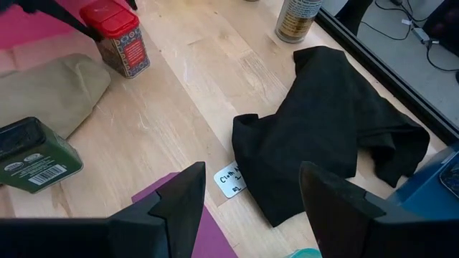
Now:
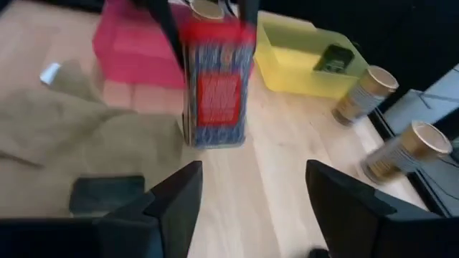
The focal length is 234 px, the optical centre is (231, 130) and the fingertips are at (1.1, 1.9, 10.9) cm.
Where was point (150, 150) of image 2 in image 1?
[51, 98]
